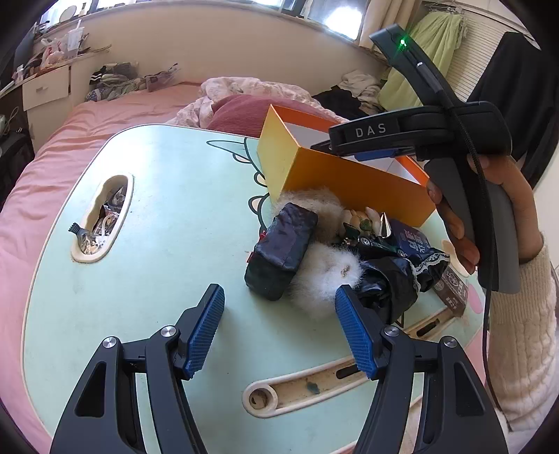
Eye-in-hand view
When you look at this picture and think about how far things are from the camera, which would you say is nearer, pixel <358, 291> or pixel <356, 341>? Pixel <356, 341>.
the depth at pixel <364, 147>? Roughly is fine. Around 12 centimeters.
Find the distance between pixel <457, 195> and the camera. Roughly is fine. Around 10 centimeters.
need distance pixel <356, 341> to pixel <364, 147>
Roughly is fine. Around 11 centimeters.
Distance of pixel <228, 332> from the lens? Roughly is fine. Around 11 centimeters.
